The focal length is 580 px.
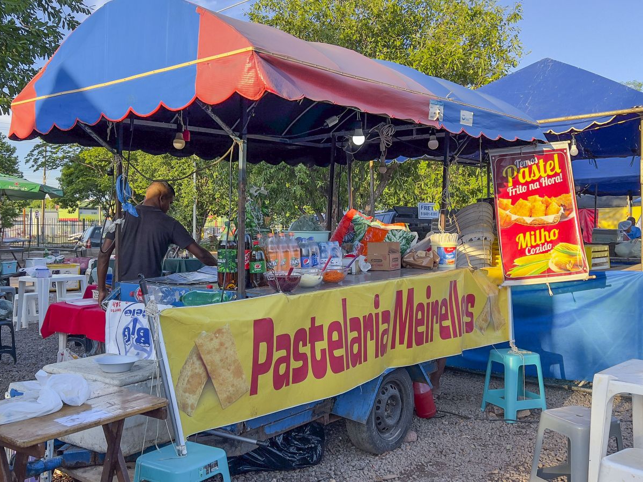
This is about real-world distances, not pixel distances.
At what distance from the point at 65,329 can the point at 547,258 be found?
4.64 meters

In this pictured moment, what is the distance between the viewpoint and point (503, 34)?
544 inches

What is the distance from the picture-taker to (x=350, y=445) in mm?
4604

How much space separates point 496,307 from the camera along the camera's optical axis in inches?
231

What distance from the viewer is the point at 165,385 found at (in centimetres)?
282

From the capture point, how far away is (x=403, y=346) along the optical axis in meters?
4.61

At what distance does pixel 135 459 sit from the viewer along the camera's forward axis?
322 centimetres

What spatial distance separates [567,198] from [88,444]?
4956 millimetres

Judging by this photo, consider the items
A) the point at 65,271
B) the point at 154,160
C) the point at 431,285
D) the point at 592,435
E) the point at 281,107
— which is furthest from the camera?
the point at 154,160

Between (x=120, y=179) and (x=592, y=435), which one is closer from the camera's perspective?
(x=592, y=435)

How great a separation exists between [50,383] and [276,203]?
10.4m

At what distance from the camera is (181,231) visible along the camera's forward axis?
16.0 feet

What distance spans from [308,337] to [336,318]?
0.29 meters

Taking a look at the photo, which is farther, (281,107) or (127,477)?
(281,107)

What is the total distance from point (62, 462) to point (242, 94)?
225 cm

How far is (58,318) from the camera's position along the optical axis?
4.78 m

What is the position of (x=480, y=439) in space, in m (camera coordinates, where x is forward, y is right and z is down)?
(4.86, 1.32, 1.64)

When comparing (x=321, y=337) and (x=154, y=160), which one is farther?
(x=154, y=160)

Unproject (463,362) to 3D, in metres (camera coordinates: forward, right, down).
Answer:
(6.73, 1.62, 1.39)

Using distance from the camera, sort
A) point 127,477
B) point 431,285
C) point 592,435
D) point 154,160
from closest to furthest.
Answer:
point 127,477 < point 592,435 < point 431,285 < point 154,160

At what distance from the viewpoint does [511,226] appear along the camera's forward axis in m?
6.16

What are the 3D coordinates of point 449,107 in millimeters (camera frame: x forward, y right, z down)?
(4930, 1071, -1117)

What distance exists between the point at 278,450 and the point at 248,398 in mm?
856
